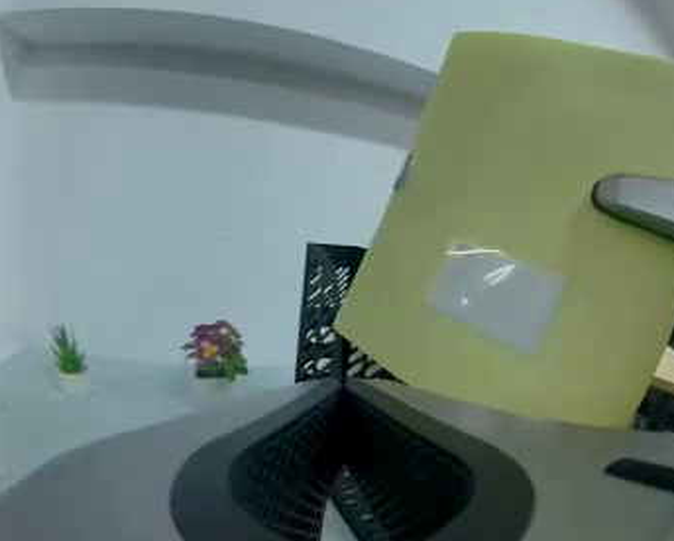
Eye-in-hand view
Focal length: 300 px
Checking: how far is the folder at (541, 239) from my camera right now? No need to be exact. Write "absent" for anything that's not in the picture.
7 inches.
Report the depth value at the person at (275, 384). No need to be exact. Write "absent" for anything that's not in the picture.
absent
I want to know how far the point at (425, 89) is from the camera. No need to be exact.
27 inches.
nearer the camera? the point at (169, 412) or the point at (140, 274)
The point at (169, 412).
